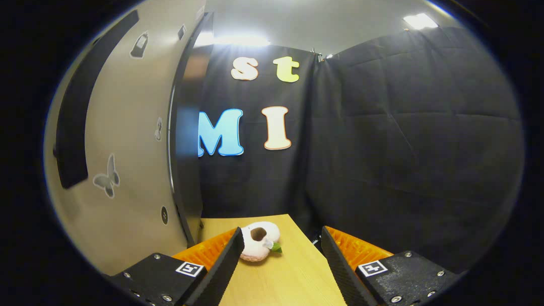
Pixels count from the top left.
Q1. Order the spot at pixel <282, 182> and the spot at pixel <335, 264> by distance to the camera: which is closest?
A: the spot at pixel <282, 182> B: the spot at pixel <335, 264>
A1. B

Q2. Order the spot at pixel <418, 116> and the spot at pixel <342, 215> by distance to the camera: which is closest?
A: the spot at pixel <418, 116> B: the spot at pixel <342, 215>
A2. A

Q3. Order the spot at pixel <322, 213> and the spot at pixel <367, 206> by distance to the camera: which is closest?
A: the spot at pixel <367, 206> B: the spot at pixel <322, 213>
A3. A

